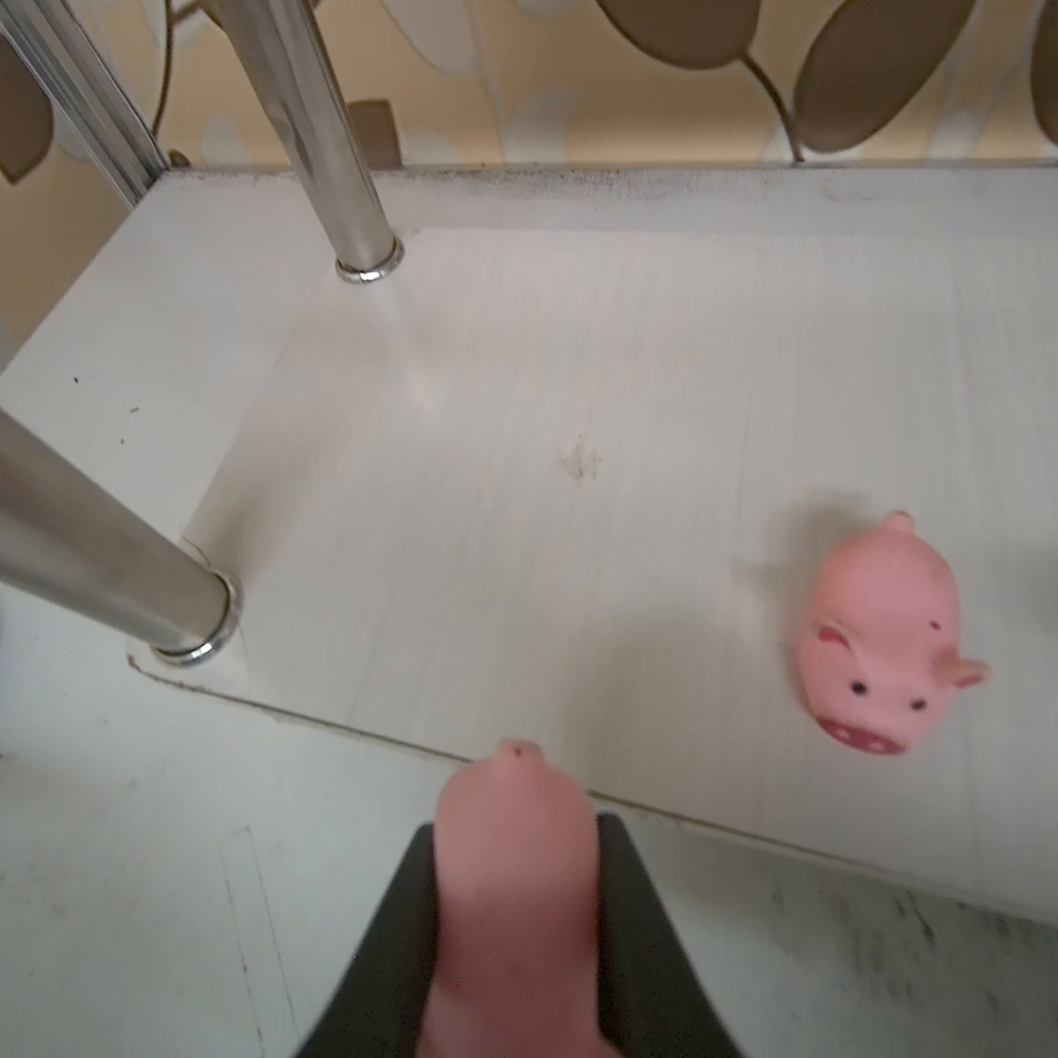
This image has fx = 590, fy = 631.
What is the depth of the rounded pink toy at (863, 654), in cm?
13.7
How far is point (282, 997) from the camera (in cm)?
19.5
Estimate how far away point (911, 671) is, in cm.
13.6
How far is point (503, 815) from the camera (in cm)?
8.2
